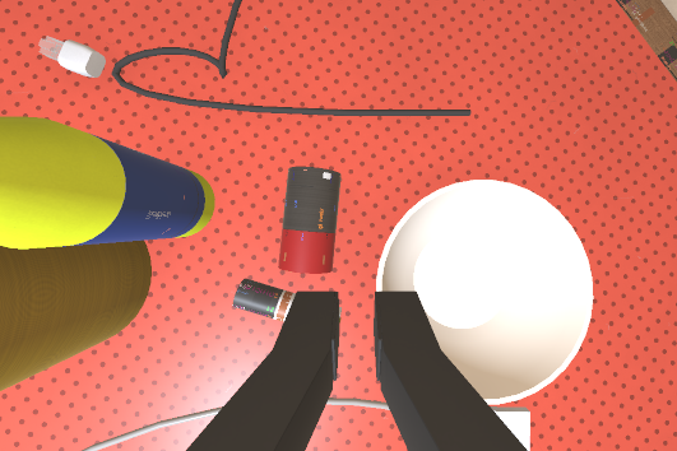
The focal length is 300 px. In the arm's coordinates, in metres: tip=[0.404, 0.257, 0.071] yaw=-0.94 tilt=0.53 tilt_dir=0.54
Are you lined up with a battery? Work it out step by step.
Battery: at (310, 221)
Going straight down, the gripper lands at: (347, 258)
Gap right in the image ≈ -0.022 m
Gap up in the image ≈ 0.025 m
Image right, in the arm's axes = (cos(yaw), sin(yaw)) = (cos(-0.94), sin(-0.94)) = (0.590, -0.808)
Image up, in the arm's axes = (-sin(yaw), cos(yaw)) = (0.808, 0.590)
Move = gap right × image right + gap up × image up = -0.022 × (0.590, -0.808) + 0.025 × (0.808, 0.590) = (0.007, 0.033) m
New position = tip + move = (0.404, 0.257) + (0.007, 0.033) = (0.411, 0.290) m
Distance to move = √(0.007² + 0.033²) = 0.034 m
Lined up (within 0.02 m)? 0.034 ≥ 0.02, so no
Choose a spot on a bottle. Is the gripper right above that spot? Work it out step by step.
Bottle: at (91, 190)
Going straight down, the gripper lands at: (347, 258)
Gap right in the image ≈ -0.089 m
Gap up in the image ≈ 0.034 m
Image right, in the arm's axes = (cos(yaw), sin(yaw)) = (cos(-0.94), sin(-0.94)) = (0.590, -0.808)
Image up, in the arm's axes = (-sin(yaw), cos(yaw)) = (0.808, 0.590)
Move = gap right × image right + gap up × image up = -0.089 × (0.590, -0.808) + 0.034 × (0.808, 0.590) = (-0.025, 0.092) m
New position = tip + move = (0.404, 0.257) + (-0.025, 0.092) = (0.379, 0.349) m
Distance to move = √((-0.025)² + 0.092²) = 0.095 m
Lined up (within 0.02 m)? 0.095 ≥ 0.02, so no
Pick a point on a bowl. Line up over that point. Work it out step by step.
Bowl: at (495, 283)
Going straight down, the gripper lands at: (347, 258)
Gap right in the image ≈ 0.101 m
Gap up in the image ≈ -0.017 m
Image right, in the arm's axes = (cos(yaw), sin(yaw)) = (cos(-0.94), sin(-0.94)) = (0.590, -0.808)
Image up, in the arm's axes = (-sin(yaw), cos(yaw)) = (0.808, 0.590)
Move = gap right × image right + gap up × image up = 0.101 × (0.590, -0.808) + (-0.017) × (0.808, 0.590) = (0.046, -0.092) m
New position = tip + move = (0.404, 0.257) + (0.046, -0.092) = (0.450, 0.165) m
Distance to move = √(0.046² + (-0.092)²) = 0.103 m
Lined up already (within 0.02 m)? 0.103 ≥ 0.02, so no
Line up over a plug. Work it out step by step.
Plug: at (73, 56)
Going straight down, the gripper lands at: (347, 258)
Gap right in the image ≈ -0.172 m
Gap up in the image ≈ 0.128 m
Image right, in the arm's axes = (cos(yaw), sin(yaw)) = (cos(-0.94), sin(-0.94)) = (0.590, -0.808)
Image up, in the arm's axes = (-sin(yaw), cos(yaw)) = (0.808, 0.590)
Move = gap right × image right + gap up × image up = -0.172 × (0.590, -0.808) + 0.128 × (0.808, 0.590) = (0.002, 0.214) m
New position = tip + move = (0.404, 0.257) + (0.002, 0.214) = (0.406, 0.471) m
Distance to move = √(0.002² + 0.214²) = 0.214 m
Lined up already (within 0.02 m)? 0.214 ≥ 0.02, so no
